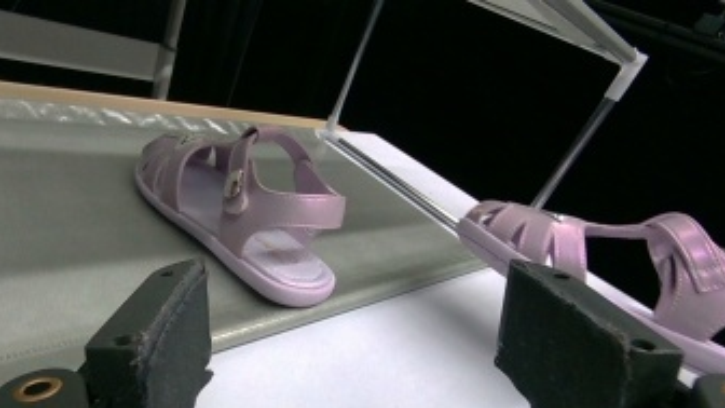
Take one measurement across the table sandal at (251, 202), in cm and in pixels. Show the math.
Actual size ~ 8.5 cm
Edges: (211, 251), (300, 145)
Size in pixels = sqrt((300 - 211)**2 + (251 - 145)**2) = 138 px
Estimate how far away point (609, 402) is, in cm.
7.2
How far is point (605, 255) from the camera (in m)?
1.185
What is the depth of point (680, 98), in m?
1.063
